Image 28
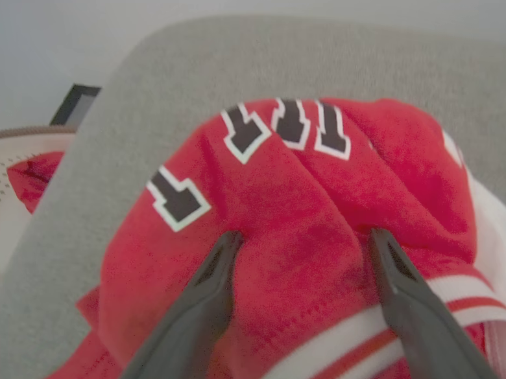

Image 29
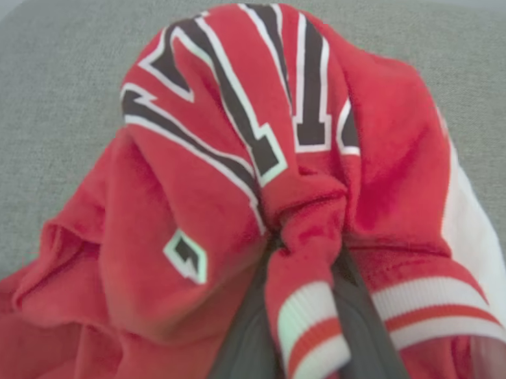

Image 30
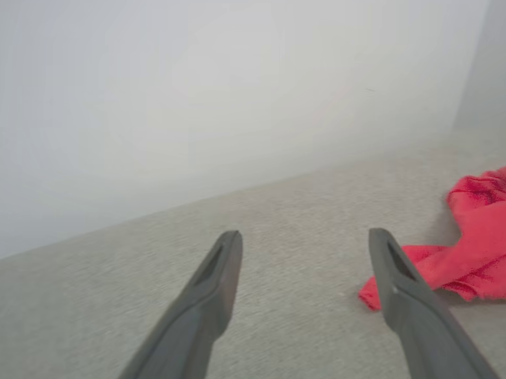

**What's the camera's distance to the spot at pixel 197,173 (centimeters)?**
55.8

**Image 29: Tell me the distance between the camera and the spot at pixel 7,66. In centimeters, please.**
22.6

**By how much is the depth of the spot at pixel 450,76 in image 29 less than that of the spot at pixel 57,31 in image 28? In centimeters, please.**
45.8

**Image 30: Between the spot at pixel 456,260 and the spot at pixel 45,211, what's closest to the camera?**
spot at pixel 456,260

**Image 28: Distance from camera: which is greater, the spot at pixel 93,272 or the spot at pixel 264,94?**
spot at pixel 264,94

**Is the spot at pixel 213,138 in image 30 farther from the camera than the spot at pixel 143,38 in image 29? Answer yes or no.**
Yes

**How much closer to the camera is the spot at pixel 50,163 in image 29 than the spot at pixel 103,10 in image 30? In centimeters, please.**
23.7

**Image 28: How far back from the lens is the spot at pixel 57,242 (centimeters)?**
19.4

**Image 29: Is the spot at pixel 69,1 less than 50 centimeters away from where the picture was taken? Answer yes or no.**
Yes

